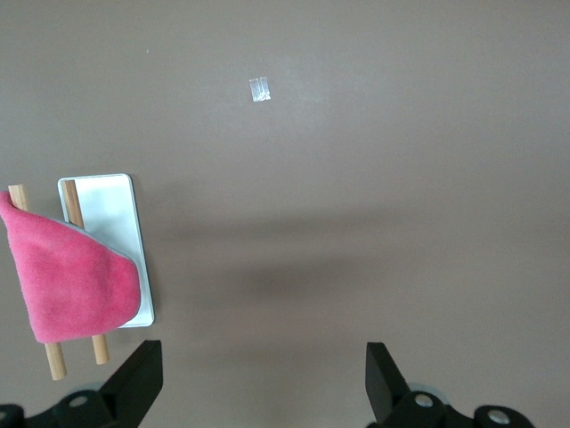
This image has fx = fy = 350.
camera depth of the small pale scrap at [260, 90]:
47.1cm
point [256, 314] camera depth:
53.8cm
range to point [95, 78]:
47.0cm
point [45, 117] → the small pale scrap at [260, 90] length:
30.4cm
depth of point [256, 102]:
47.5cm
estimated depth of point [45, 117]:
48.0cm
